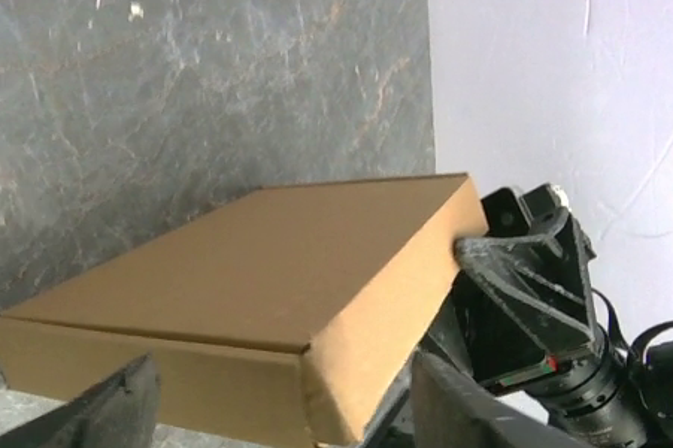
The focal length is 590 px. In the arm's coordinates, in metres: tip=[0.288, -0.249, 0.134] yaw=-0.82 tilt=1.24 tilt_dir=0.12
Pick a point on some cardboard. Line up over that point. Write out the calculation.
Cardboard: at (278, 311)
Spot straight below the gripper: (268, 366)
Error right in the picture ≈ 0.018 m
Error up in the picture ≈ 0.013 m
Picture right, in the arm's axes = (cos(yaw), sin(yaw)) = (cos(-0.82), sin(-0.82)) = (0.682, -0.731)
Picture up, in the arm's axes = (-sin(yaw), cos(yaw)) = (0.731, 0.682)
Move = error right · picture right + error up · picture up = 0.018 · (0.682, -0.731) + 0.013 · (0.731, 0.682) = (0.022, -0.004) m
Target = tip + move = (0.288, -0.249) + (0.022, -0.004) = (0.310, -0.253) m
Length of the move = √(0.022² + (-0.004)²) = 0.022 m
Already lined up (within 0.02 m)? 0.022 ≥ 0.02, so no
